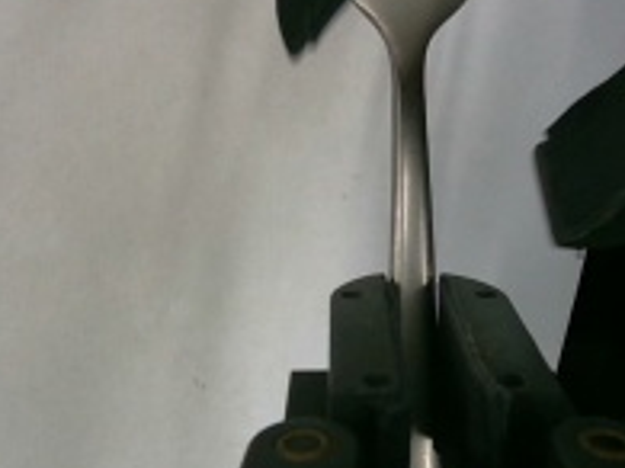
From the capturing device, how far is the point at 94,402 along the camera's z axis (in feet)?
0.548

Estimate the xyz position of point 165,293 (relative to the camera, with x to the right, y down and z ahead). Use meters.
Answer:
(-0.036, 0.015, 0.171)

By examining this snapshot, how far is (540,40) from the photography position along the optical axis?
18.9cm

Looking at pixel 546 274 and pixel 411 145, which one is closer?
pixel 411 145

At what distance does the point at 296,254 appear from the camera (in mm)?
176

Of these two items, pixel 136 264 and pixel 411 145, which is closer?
pixel 411 145

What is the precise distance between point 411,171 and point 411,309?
1.8 cm

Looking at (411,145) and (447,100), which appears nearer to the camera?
(411,145)

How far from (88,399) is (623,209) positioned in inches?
5.05

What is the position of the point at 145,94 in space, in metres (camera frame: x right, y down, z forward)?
(-0.040, -0.034, 0.175)

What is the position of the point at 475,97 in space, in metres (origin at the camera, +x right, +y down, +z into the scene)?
(0.044, -0.036, 0.186)

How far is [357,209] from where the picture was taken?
179 mm

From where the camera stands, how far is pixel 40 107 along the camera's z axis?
0.172 metres

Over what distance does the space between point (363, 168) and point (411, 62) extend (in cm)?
8.4

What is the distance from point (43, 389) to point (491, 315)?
0.399ft

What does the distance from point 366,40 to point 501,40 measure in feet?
0.122

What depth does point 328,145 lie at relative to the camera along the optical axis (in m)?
0.180

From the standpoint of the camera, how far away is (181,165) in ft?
0.574

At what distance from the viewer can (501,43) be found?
0.188m

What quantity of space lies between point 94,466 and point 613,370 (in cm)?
16.0

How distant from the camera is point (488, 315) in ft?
0.277
